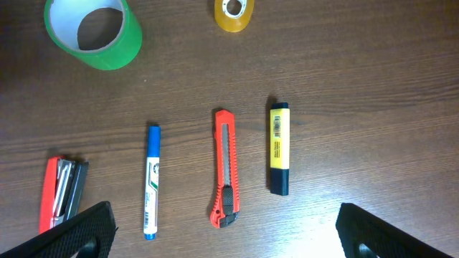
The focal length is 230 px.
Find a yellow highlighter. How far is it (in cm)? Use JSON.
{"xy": [280, 115], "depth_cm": 29.2}
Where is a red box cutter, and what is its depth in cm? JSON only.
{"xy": [225, 211], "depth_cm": 28.9}
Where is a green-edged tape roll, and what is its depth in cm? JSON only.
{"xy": [66, 11], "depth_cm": 26.9}
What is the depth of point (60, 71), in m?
0.295
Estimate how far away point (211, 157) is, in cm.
30.3
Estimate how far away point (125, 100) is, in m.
0.299
